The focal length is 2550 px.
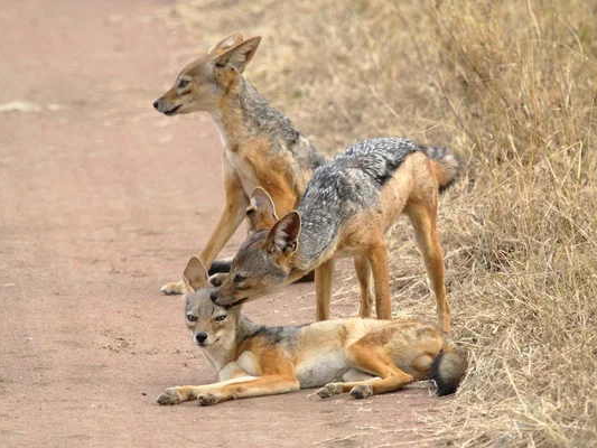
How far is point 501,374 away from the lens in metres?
13.9

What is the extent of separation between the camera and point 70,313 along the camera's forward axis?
59.9 ft

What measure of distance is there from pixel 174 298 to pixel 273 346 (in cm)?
439

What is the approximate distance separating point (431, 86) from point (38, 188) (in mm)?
4103

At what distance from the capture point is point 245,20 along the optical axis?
38.1 meters

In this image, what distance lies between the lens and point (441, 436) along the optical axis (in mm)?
12758

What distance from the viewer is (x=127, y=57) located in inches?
1486

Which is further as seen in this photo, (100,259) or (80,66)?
(80,66)

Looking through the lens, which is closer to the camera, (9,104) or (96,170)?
(96,170)

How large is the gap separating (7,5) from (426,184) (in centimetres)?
3096

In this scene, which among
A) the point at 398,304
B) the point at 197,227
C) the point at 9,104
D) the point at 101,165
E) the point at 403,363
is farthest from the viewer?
the point at 9,104

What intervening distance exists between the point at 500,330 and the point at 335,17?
1914 centimetres

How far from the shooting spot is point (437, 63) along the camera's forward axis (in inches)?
959

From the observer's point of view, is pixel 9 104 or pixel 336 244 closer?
pixel 336 244

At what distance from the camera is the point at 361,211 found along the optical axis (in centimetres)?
1617

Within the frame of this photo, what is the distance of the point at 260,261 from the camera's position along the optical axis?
49.8 ft

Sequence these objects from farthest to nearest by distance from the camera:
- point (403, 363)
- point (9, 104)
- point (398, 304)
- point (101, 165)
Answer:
1. point (9, 104)
2. point (101, 165)
3. point (398, 304)
4. point (403, 363)

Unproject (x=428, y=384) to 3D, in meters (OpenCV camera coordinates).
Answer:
(0.75, 0.93, 14.74)

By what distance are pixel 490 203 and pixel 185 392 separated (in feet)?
16.5

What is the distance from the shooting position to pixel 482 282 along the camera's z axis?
17704 mm

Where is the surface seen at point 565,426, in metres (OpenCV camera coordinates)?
(1.25, 0.95, 11.93)

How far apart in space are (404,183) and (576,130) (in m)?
4.28

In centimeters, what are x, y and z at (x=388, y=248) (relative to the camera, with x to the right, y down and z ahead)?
(71, 19, 2031)
